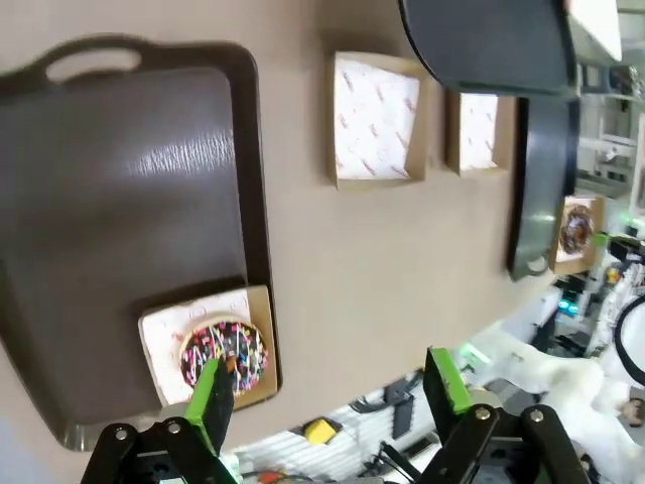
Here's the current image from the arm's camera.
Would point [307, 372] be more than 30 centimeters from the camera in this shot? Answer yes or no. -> yes
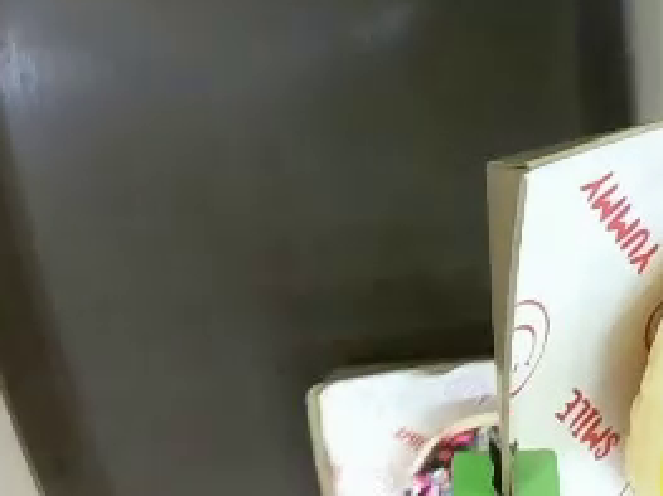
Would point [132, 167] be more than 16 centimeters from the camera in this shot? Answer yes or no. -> yes
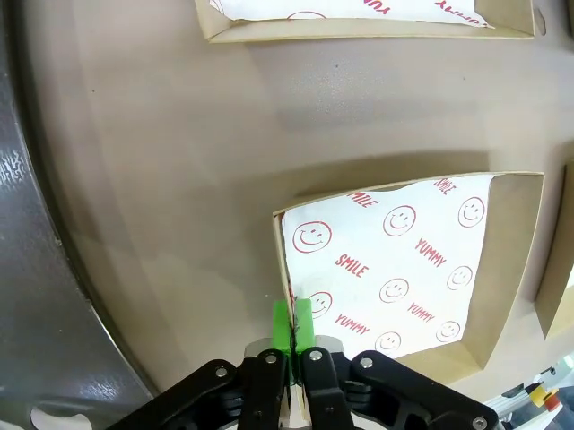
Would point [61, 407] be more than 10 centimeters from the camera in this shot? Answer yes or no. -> yes
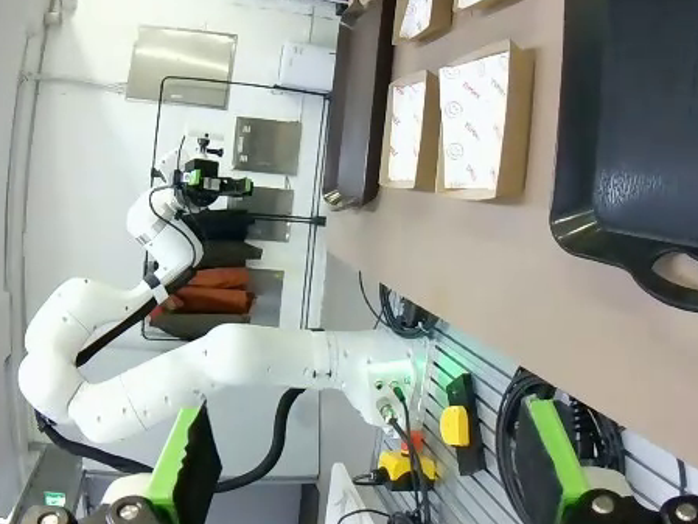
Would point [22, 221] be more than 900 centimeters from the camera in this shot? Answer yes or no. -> no
